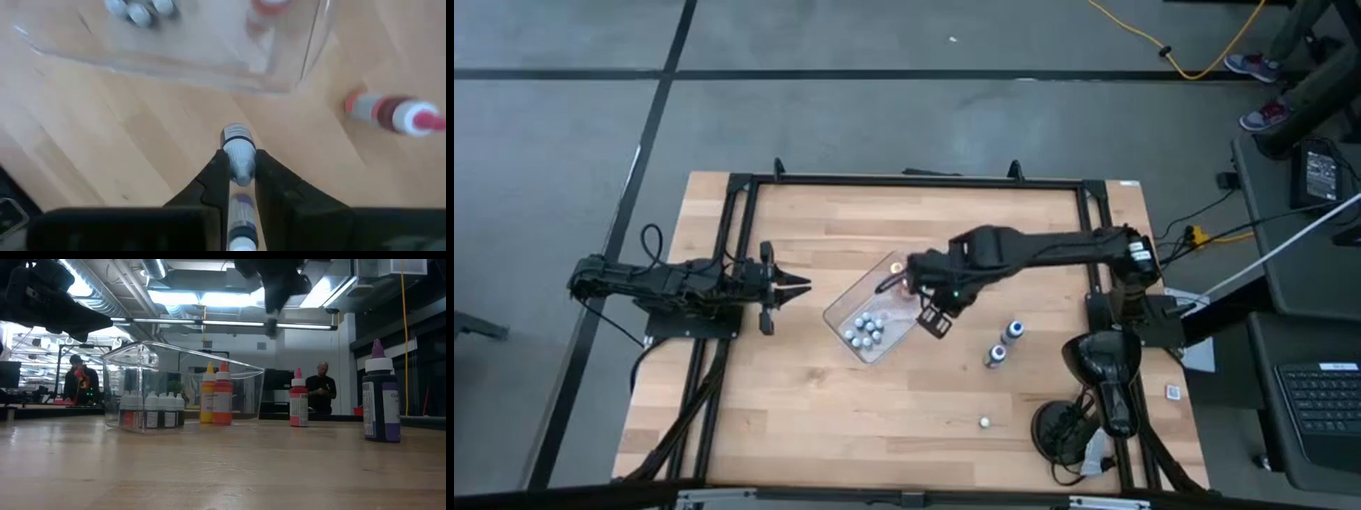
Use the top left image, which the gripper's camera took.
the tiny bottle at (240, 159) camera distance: 9.8 centimetres
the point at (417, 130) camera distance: 18.1 centimetres
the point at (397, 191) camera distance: 28.7 centimetres
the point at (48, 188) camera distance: 31.9 centimetres
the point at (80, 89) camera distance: 28.8 centimetres
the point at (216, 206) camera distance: 5.8 centimetres
